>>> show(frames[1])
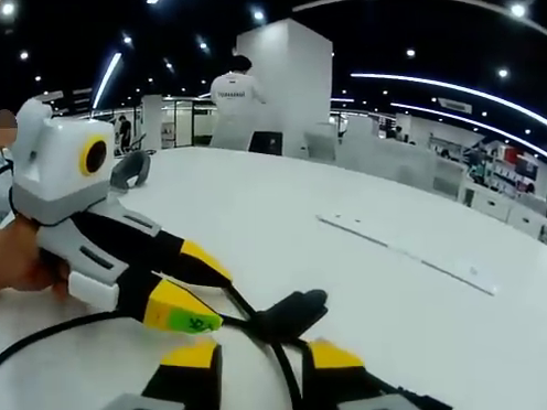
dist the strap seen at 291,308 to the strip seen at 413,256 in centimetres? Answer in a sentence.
The vector from the strap seen at 291,308 to the strip seen at 413,256 has a length of 18.7 cm.
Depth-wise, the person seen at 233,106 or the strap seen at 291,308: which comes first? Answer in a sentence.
Between the strap seen at 291,308 and the person seen at 233,106, the nearer to the camera turns out to be the strap.
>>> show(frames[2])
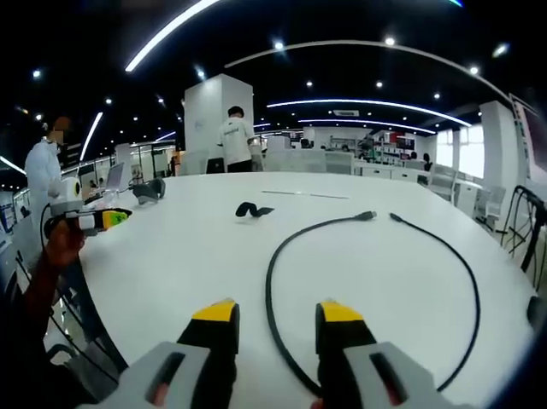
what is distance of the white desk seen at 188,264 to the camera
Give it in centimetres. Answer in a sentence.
The estimated depth of the white desk seen at 188,264 from the camera is 21.5 cm.
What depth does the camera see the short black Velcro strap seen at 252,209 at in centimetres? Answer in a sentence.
In camera coordinates, the short black Velcro strap seen at 252,209 has a depth of 35.1 cm.
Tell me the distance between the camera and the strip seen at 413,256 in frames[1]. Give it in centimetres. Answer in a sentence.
The range from the camera to the strip seen at 413,256 in frames[1] is 25.0 cm.
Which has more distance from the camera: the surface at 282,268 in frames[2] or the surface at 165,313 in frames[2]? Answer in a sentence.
Between the surface at 165,313 in frames[2] and the surface at 282,268 in frames[2], the greater distance from the camera belongs to the surface at 282,268 in frames[2].
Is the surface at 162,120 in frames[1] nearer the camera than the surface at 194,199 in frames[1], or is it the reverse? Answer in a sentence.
Of the surface at 162,120 in frames[1] and the surface at 194,199 in frames[1], the one in front from the camera's view is the surface at 194,199 in frames[1].
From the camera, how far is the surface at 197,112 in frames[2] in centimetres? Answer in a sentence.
The surface at 197,112 in frames[2] appears at a camera distance of 256.8 cm.
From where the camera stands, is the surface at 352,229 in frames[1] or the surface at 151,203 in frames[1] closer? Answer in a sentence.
Depth-wise, of the surface at 352,229 in frames[1] and the surface at 151,203 in frames[1], the nearer is the surface at 352,229 in frames[1].
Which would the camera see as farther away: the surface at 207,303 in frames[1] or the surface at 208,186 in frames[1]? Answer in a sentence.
Between the surface at 207,303 in frames[1] and the surface at 208,186 in frames[1], the object deeper in the scene is the surface at 208,186 in frames[1].
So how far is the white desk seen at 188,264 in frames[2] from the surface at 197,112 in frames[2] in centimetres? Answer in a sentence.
The white desk seen at 188,264 in frames[2] and the surface at 197,112 in frames[2] sit about 326.7 cm from each other.
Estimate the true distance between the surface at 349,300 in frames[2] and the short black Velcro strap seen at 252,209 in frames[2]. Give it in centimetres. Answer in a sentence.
The surface at 349,300 in frames[2] and the short black Velcro strap seen at 252,209 in frames[2] sit about 25.1 cm from each other.
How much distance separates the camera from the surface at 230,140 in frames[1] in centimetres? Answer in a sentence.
The scene depth at the surface at 230,140 in frames[1] is 147.5 cm.
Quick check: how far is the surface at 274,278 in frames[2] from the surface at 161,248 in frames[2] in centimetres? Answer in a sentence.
Taking depth into account, the surface at 274,278 in frames[2] and the surface at 161,248 in frames[2] are 20.1 cm apart.
